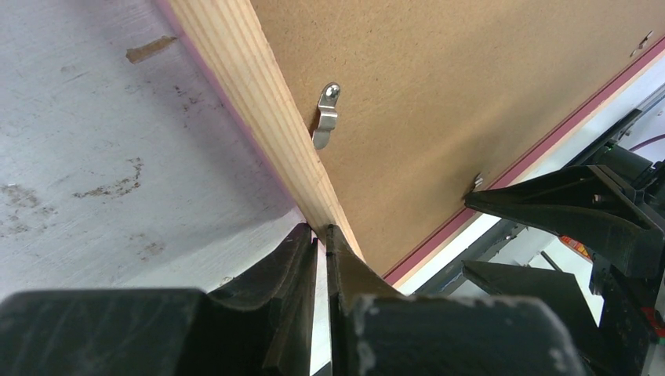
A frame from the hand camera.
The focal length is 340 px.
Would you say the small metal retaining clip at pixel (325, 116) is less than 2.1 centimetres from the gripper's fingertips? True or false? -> false
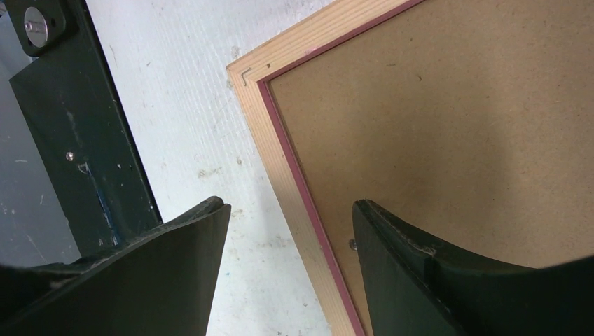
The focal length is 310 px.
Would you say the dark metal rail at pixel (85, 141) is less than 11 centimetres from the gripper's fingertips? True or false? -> false
